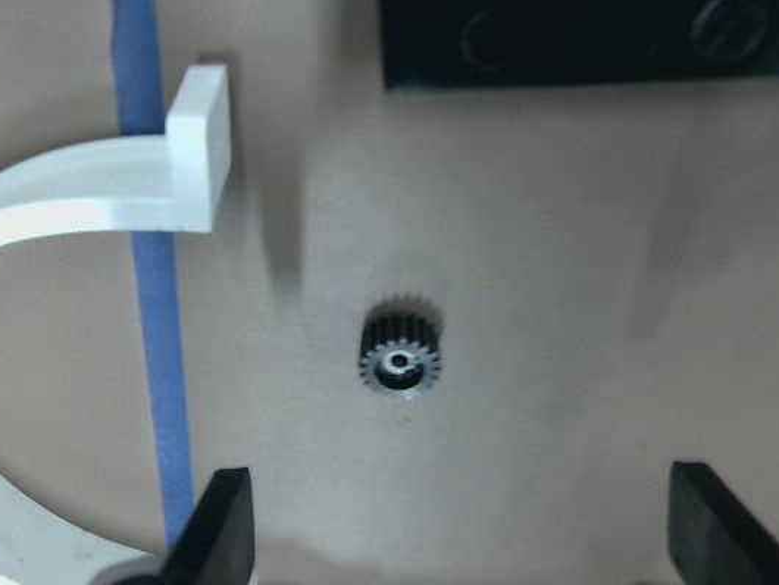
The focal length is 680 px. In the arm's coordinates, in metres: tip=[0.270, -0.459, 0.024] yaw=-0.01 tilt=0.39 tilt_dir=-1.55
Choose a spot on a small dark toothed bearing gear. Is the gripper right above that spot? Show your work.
Small dark toothed bearing gear: pixel (401, 365)
Spot straight below the gripper: (446, 380)
Gap right in the image ≈ -0.012 m
Gap up in the image ≈ 0.013 m
Image right, in the arm's axes = (cos(yaw), sin(yaw)) = (cos(-0.01), sin(-0.01)) = (1.000, -0.010)
Image up, in the arm's axes = (-sin(yaw), cos(yaw)) = (0.010, 1.000)
Move = gap right * image right + gap up * image up = -0.012 * (1.000, -0.010) + 0.013 * (0.010, 1.000) = (-0.012, 0.013) m
New position = tip + move = (0.270, -0.459) + (-0.012, 0.013) = (0.258, -0.446) m
Distance to move = sqrt((-0.012)^2 + 0.013^2) = 0.018 m
Lined up (within 0.02 m)? 0.018 < 0.02, so yes
